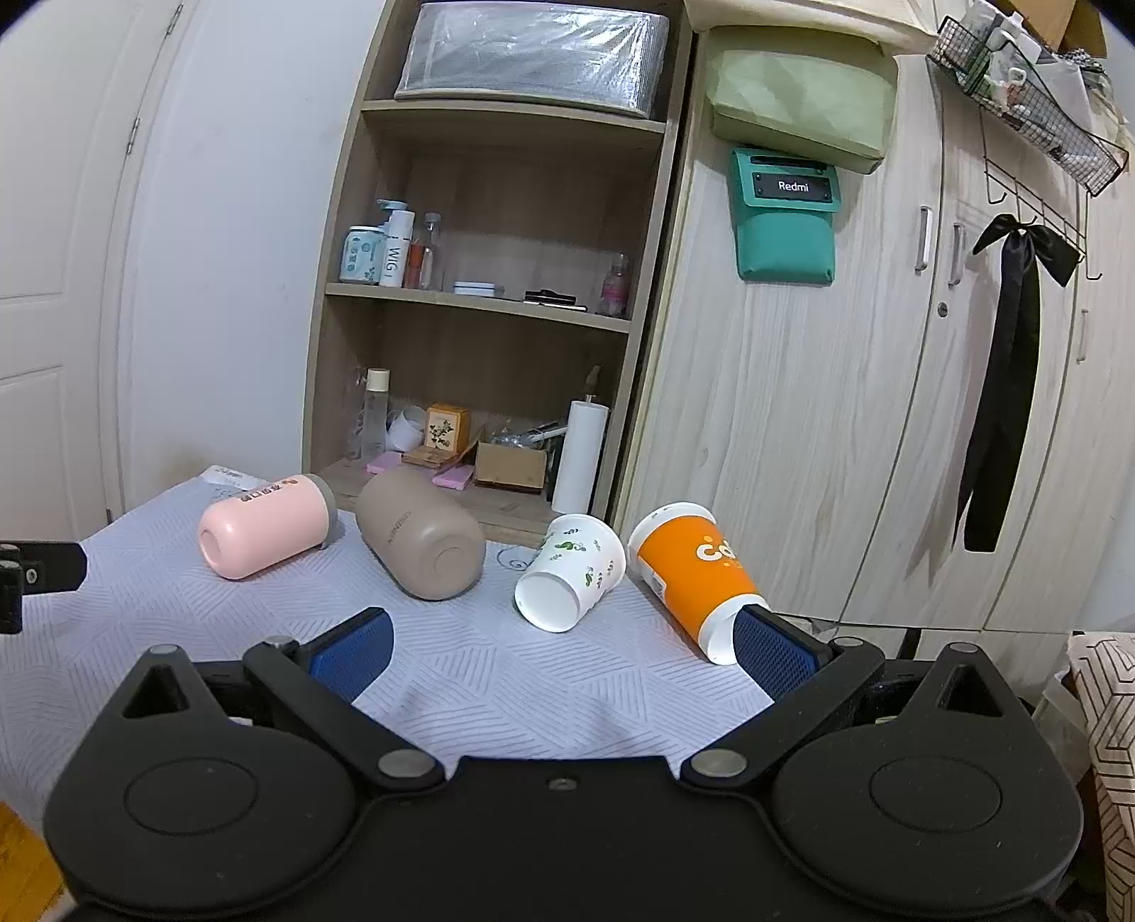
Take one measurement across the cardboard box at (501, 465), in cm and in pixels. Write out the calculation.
True span ≈ 11.8 cm
Edges: (475, 462), (545, 471)
Span in pixels = sqrt((545 - 475)^2 + (471 - 462)^2) = 71 px
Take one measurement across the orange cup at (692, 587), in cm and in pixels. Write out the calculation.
True span ≈ 6.8 cm
Edges: (667, 609), (733, 554)
Span in pixels = sqrt((733 - 667)^2 + (609 - 554)^2) = 86 px
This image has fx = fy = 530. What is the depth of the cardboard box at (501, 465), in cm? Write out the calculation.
Distance = focal length * true span / span in pixels = 530 * 11.8 / 71 = 88.1 cm
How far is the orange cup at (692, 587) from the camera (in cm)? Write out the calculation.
Distance = focal length * true span / span in pixels = 530 * 6.8 / 86 = 41.9 cm
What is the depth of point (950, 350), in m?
0.597
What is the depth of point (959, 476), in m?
0.654
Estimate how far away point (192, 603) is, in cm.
29.9
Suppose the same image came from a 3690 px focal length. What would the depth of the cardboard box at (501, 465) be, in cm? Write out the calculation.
Distance = focal length * true span / span in pixels = 3690 * 11.8 / 71 = 613.3 cm
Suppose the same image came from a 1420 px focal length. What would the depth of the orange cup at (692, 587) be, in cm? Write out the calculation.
Distance = focal length * true span / span in pixels = 1420 * 6.8 / 86 = 112.3 cm
